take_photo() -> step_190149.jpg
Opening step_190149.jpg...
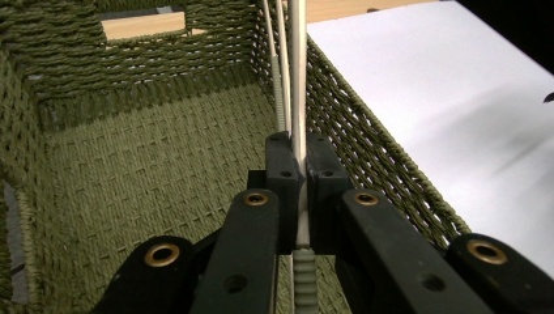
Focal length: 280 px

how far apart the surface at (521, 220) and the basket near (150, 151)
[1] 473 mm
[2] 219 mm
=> 1
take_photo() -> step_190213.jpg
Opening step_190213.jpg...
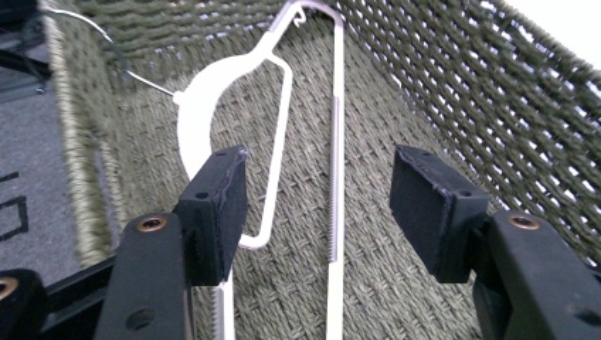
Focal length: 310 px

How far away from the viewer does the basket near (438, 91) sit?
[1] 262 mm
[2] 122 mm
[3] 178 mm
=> 1
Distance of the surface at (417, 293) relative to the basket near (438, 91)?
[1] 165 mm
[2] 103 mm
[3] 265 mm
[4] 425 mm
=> 1
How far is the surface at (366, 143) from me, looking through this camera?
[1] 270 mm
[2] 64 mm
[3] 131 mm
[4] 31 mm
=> 1
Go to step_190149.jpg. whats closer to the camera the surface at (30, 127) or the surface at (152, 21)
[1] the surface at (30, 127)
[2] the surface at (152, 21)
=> 1
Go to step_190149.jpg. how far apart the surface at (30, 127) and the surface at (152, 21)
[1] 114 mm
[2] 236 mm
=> 2
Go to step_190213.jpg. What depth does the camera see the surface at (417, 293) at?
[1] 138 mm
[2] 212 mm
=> 2
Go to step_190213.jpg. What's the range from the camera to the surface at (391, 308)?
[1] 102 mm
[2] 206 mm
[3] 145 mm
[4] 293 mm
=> 2
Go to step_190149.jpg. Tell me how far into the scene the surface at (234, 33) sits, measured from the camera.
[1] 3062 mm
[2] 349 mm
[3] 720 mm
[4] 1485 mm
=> 2
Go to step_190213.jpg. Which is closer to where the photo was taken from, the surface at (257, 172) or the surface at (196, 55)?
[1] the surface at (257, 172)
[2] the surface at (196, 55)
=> 1
